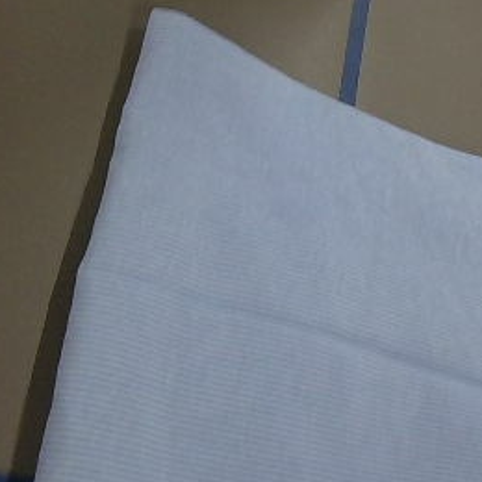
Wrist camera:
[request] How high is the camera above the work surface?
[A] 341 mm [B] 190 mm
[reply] A
